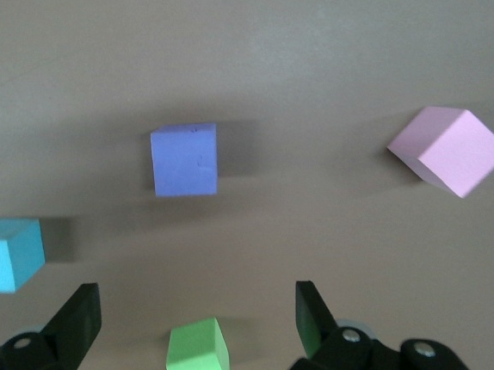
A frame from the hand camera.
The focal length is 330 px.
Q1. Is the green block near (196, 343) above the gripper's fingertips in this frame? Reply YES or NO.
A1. NO

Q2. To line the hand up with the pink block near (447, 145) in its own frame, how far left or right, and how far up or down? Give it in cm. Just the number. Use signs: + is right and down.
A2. 21.9, -6.1

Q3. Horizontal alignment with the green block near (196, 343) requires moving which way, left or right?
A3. left

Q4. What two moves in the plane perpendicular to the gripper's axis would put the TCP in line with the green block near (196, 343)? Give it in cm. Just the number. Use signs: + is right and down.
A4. -1.6, 17.6

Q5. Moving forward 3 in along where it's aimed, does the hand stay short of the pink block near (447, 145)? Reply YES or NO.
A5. YES

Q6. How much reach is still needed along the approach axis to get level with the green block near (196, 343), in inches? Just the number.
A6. 8.1

